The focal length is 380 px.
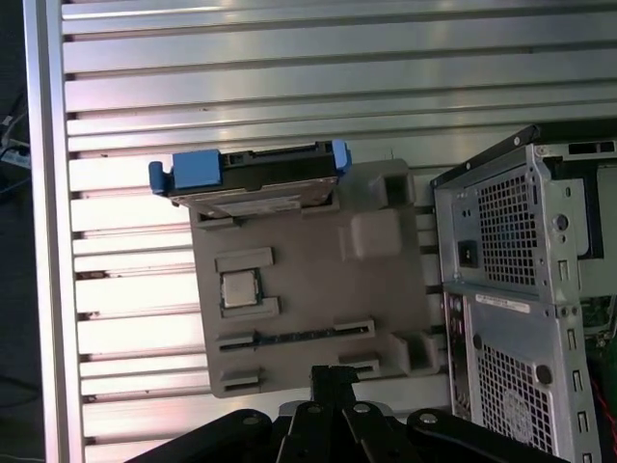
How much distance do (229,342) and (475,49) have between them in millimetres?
380

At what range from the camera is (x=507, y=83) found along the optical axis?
1.277 feet

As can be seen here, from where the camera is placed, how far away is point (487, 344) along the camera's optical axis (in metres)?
0.287

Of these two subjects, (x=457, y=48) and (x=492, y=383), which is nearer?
(x=492, y=383)

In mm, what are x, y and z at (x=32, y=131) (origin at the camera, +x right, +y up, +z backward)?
(-273, 105, -376)

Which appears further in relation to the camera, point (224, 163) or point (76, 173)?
point (76, 173)

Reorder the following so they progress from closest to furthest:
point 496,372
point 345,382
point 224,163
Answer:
point 345,382 < point 224,163 < point 496,372

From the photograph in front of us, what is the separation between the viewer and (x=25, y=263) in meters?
1.180

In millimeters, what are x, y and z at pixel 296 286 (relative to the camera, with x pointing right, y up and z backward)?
(-10, -48, -367)

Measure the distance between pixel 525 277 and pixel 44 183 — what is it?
43.0 centimetres

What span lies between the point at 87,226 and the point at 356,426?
14.15 inches

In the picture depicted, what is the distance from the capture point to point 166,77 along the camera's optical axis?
382 millimetres

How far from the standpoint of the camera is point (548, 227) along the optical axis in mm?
209

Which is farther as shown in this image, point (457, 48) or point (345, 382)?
point (457, 48)

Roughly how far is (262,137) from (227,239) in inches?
4.25

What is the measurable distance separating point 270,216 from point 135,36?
0.231 meters

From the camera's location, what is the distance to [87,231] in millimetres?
378

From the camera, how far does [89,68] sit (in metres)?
0.381

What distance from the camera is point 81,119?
0.381m

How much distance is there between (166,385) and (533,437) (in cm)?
31.0

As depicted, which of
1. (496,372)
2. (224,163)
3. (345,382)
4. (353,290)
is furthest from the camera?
(353,290)

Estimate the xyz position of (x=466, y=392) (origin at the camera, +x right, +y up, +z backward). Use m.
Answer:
(0.139, -0.135, -0.331)

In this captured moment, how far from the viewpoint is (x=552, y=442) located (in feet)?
0.718
